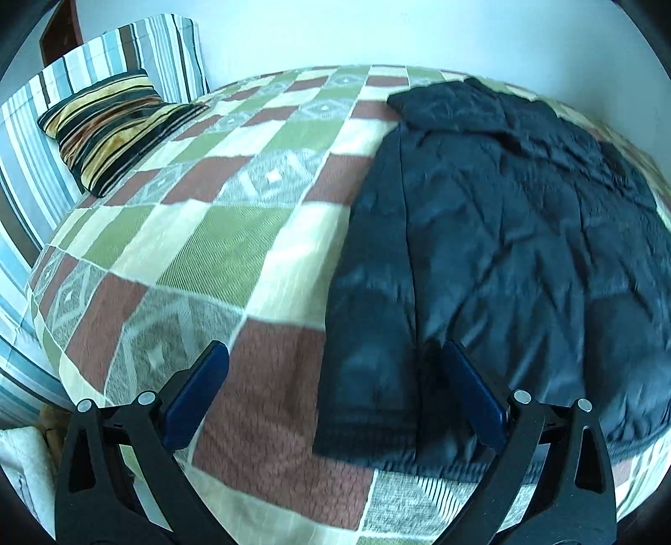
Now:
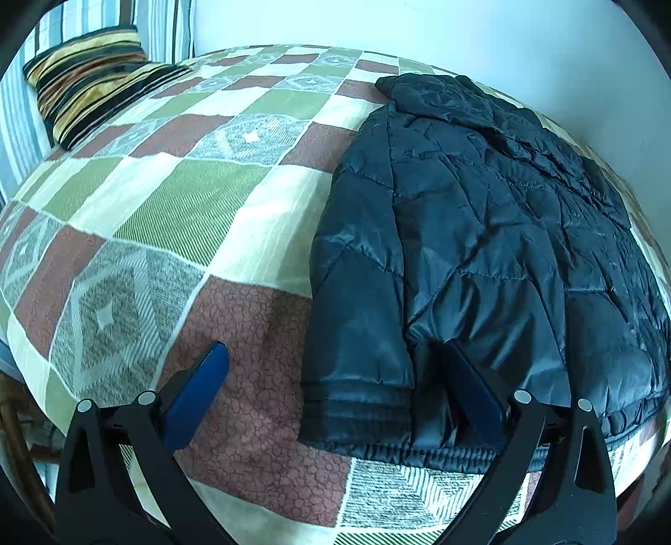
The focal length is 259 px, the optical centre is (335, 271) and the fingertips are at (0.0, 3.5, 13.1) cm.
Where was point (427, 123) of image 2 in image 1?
[438, 139]
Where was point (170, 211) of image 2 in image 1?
[205, 257]
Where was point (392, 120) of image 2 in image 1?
[404, 142]
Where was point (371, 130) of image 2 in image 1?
[384, 157]
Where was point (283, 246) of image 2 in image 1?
[310, 286]
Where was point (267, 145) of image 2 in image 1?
[289, 183]
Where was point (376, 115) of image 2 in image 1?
[389, 138]
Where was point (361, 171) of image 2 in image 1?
[374, 205]
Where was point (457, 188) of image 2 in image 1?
[470, 207]
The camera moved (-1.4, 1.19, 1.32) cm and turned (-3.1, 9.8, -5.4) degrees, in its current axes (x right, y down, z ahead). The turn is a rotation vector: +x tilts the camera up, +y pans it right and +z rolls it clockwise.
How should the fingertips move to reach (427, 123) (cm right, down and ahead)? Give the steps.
Same point in image 1: (438, 139)
Lens distortion: too large to triangulate
Depth by eye ≈ 21.8 cm
Right of the camera ≈ 9.2 cm
Down from the camera ≈ -14.9 cm
From the fingertips = (right, down, depth) - fingertips = (9.2, -14.9, 21.8) - (0.0, 3.5, 13.1) = (9.2, -18.4, 8.7) cm
Between the fingers? no
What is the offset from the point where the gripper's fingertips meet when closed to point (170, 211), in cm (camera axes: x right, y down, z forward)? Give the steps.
Same point in image 1: (205, 257)
Lens distortion: too large to triangulate
Depth by eye ≈ 15.7 cm
Right of the camera ≈ -12.0 cm
Down from the camera ≈ -4.4 cm
From the fingertips = (right, down, depth) - fingertips = (-12.0, -4.4, 15.7) - (0.0, 3.5, 13.1) = (-12.0, -7.9, 2.6) cm
Between the fingers? no
